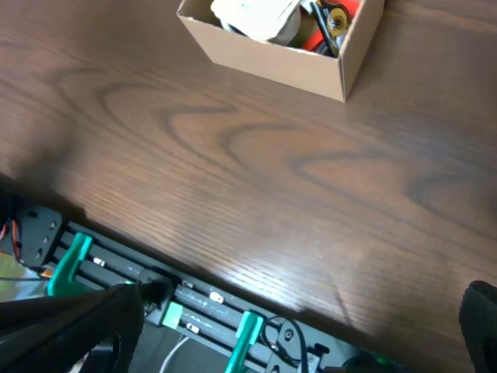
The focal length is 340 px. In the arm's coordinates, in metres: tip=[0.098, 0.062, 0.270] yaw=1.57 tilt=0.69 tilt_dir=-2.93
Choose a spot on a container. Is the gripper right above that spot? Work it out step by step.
Container: at (283, 53)
Where the gripper would land: (344, 278)
Gap right in the picture ≈ -0.052 m
Gap up in the picture ≈ 0.227 m
Picture right, in the arm's axes = (cos(yaw), sin(yaw)) = (cos(1.57), sin(1.57)) = (0.001, 1.000)
Picture up, in the arm's axes = (-sin(yaw), cos(yaw)) = (-1.000, 0.001)
Move = gap right * picture right + gap up * picture up = -0.052 * (0.001, 1.000) + 0.227 * (-1.000, 0.001) = (-0.227, -0.052) m
Target = tip + move = (0.098, 0.062) + (-0.227, -0.052) = (-0.129, 0.010) m
Length of the move = sqrt((-0.227)^2 + (-0.052)^2) = 0.233 m
Lined up (within 0.02 m)? 0.233 >= 0.02, so no
